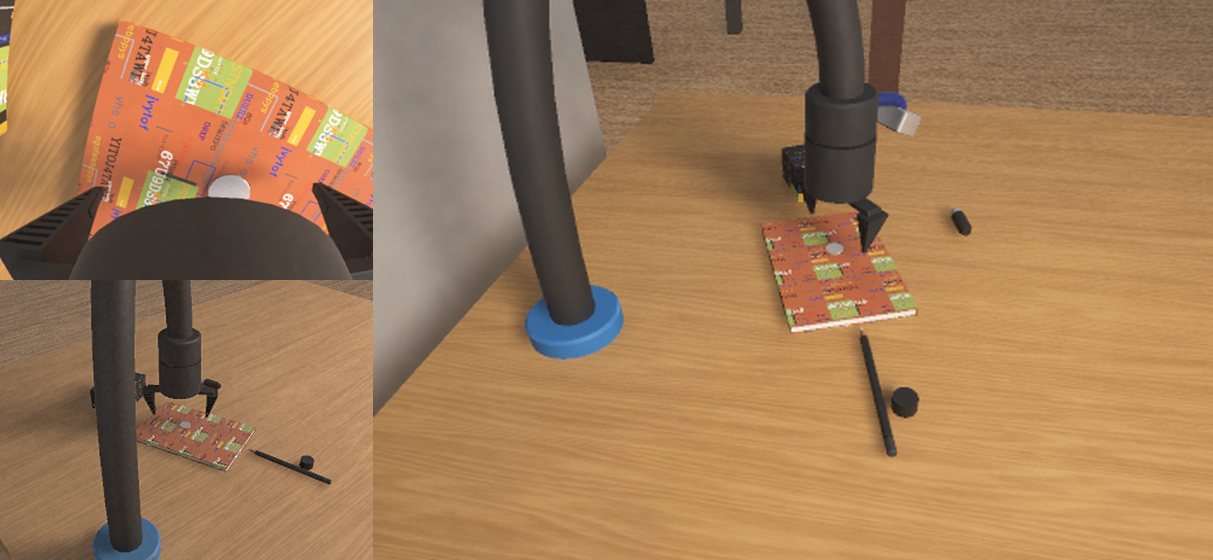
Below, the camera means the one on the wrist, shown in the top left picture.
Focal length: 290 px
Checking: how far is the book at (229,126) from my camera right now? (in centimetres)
12.4 cm
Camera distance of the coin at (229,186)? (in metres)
0.134 m
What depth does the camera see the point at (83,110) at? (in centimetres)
13.5 cm
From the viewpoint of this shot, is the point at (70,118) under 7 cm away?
nope
